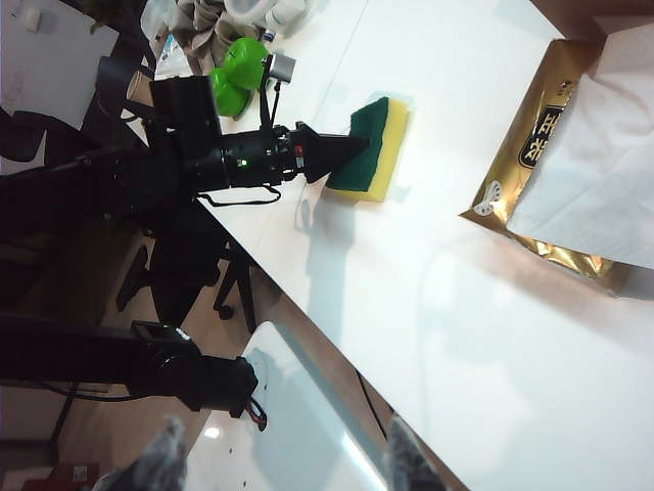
### How far does the surface at (28, 139) lie from the point of view of this shot, in millimetres? No need to be exact.
1359 millimeters.

### From the camera's point of view, is the surface at (326, 413) or the surface at (582, 305) farther away?
The farther one is the surface at (326, 413).

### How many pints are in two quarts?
Four pints

### How far is the sponge at (375, 149) from where the picture was taken, in millimetres? No need to be exact.
It's roughly 477 millimeters from the lens.

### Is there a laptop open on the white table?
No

### From the sponge at (375, 149), how far is the surface at (67, 139), in millimetres? No need to be exact.
1405 millimeters

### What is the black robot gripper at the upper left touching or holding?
A green and yellow sponge

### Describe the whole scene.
A black robot arm reaches over a white table, with its gripper at a two-coloured block. A gold package with white sheets sits at the right, and a bright green object lies near some cloth at the top. Another dark arm and a second white surface are visible at the lower left.

